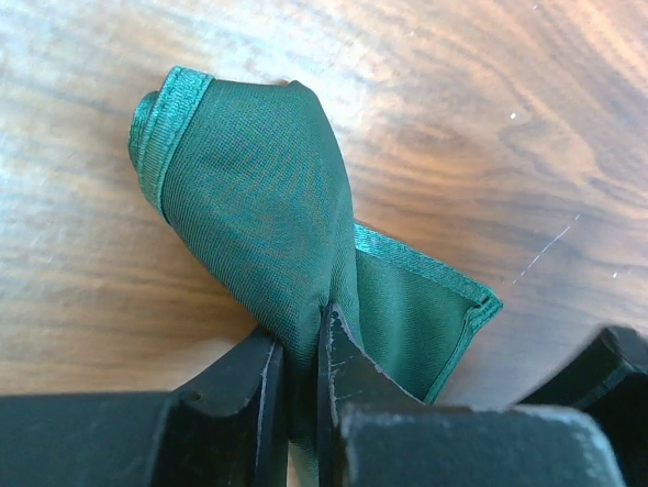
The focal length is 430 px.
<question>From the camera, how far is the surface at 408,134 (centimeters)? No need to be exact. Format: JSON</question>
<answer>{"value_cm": 15}</answer>
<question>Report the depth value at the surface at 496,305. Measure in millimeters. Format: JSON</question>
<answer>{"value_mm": 188}</answer>
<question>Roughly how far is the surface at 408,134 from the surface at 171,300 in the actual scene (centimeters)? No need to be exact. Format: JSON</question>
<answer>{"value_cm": 10}</answer>
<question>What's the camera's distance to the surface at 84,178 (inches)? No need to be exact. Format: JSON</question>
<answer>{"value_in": 5}</answer>
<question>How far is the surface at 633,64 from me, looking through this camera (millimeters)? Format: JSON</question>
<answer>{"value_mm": 179}</answer>
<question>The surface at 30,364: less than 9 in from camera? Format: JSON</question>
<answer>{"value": true}</answer>
